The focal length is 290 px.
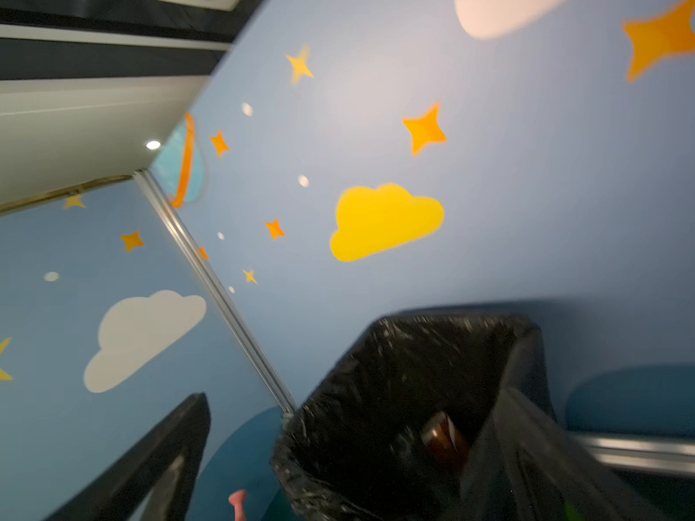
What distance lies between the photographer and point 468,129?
0.407 metres

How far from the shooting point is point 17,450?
1.924 feet

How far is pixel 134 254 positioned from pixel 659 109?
41.02 inches

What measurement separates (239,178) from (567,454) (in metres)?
0.681

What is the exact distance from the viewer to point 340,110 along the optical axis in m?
0.475

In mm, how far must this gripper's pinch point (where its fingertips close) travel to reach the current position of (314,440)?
411

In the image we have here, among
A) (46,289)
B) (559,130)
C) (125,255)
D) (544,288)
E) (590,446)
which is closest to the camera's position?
(559,130)

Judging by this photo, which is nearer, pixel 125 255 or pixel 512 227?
pixel 512 227

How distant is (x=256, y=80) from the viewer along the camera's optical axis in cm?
51.9

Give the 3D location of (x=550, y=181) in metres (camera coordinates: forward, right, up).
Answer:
(0.394, 0.274, 0.101)

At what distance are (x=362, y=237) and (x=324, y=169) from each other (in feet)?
0.459

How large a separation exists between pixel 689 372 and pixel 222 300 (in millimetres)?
980

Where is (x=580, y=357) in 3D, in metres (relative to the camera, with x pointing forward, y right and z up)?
(0.492, 0.377, -0.145)

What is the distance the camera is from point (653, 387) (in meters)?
0.465

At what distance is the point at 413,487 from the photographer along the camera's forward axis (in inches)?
20.80

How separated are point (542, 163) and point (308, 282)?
1.629 ft

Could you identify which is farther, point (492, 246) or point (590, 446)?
point (590, 446)

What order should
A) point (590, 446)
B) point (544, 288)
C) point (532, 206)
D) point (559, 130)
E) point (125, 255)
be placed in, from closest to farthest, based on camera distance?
1. point (559, 130)
2. point (532, 206)
3. point (544, 288)
4. point (590, 446)
5. point (125, 255)

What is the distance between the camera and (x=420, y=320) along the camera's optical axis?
0.505 m

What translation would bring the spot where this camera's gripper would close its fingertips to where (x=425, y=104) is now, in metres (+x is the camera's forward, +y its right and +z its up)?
(0.319, 0.115, 0.259)

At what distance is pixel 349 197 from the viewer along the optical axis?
0.541m

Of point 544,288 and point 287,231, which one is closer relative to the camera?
point 544,288

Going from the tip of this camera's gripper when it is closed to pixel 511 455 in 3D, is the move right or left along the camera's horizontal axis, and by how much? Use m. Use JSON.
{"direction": "right", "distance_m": 0.051}

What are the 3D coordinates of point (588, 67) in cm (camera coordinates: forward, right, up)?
(32.6, 27.7, 20.9)

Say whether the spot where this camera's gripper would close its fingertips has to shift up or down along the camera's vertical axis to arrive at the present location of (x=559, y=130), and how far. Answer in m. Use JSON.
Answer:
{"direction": "up", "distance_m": 0.198}

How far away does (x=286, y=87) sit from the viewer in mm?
498

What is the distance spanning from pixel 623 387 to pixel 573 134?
38.7 cm
